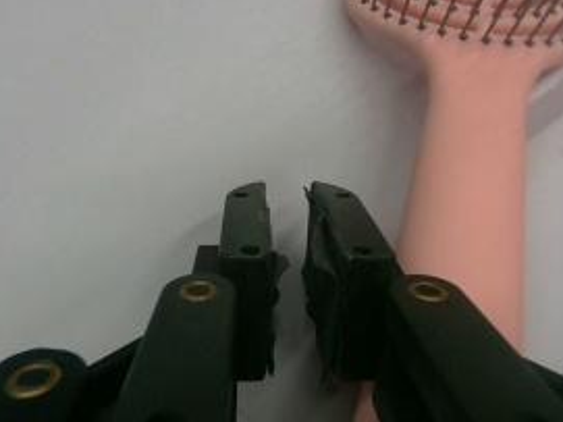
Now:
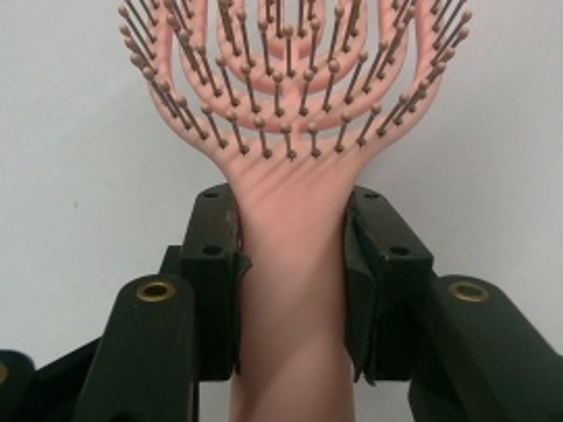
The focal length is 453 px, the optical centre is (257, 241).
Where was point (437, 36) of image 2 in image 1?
out of view
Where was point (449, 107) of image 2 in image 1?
out of view
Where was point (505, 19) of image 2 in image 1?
out of view
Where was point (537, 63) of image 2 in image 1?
out of view
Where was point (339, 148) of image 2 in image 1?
moved
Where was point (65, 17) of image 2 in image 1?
out of view
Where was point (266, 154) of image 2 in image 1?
moved
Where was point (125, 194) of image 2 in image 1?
out of view
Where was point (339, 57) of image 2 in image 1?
out of view
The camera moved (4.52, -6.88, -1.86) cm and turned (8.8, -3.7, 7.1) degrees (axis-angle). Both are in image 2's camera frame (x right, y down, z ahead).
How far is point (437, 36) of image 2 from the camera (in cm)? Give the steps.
Same point in image 1: out of view, so can't triangulate
Estimated depth: about 9.7 cm
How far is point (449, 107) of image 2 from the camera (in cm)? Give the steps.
Same point in image 1: out of view, so can't triangulate
Estimated depth: about 17.5 cm
